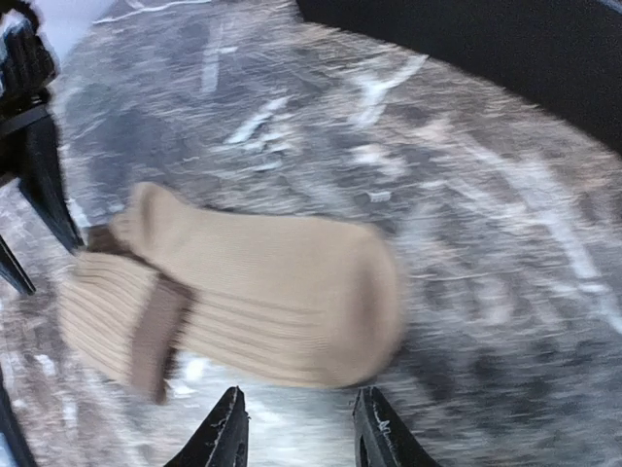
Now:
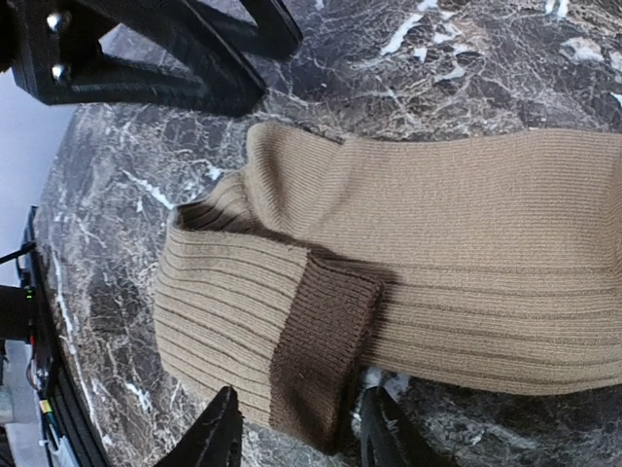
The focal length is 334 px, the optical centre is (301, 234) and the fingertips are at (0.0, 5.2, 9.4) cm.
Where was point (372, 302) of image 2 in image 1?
[178, 309]
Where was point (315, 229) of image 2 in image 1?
[162, 258]
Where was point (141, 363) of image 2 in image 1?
[52, 338]
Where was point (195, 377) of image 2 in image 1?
[85, 349]
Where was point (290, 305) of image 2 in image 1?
[140, 304]
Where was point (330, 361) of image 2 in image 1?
[155, 343]
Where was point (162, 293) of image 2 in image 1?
[69, 288]
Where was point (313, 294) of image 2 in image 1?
[152, 300]
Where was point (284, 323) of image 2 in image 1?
[135, 317]
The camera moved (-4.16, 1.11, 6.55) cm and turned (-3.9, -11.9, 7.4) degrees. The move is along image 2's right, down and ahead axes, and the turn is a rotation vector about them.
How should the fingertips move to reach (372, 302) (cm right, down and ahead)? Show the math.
Same point in image 1: (178, 309)
Lens distortion: too large to triangulate
Depth ≈ 9.6 cm
Right of the camera = (x - centre x) * depth / focal length = (372 - 301) * 9.6 / 334 = 2.0 cm
Down from the camera = (y - centre y) * depth / focal length = (302 - 234) * 9.6 / 334 = 2.0 cm
Offset = (right, down, depth) - fingertips = (2.0, 2.0, 9.6) - (0.0, 5.2, 9.4) = (2.0, -3.2, 0.2) cm
If I closed now, would that point be between the fingertips? no
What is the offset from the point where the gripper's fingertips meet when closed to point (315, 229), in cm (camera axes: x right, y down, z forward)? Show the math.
Same point in image 1: (162, 258)
Lens distortion: too large to triangulate
Depth ≈ 11.5 cm
Right of the camera = (x - centre x) * depth / focal length = (315 - 301) * 11.5 / 334 = 0.5 cm
Down from the camera = (y - centre y) * depth / focal length = (229 - 234) * 11.5 / 334 = -0.2 cm
Offset = (right, down, depth) - fingertips = (0.5, -0.2, 11.5) - (0.0, 5.2, 9.4) = (0.5, -5.4, 2.1) cm
If I closed now, would that point be between the fingertips? no
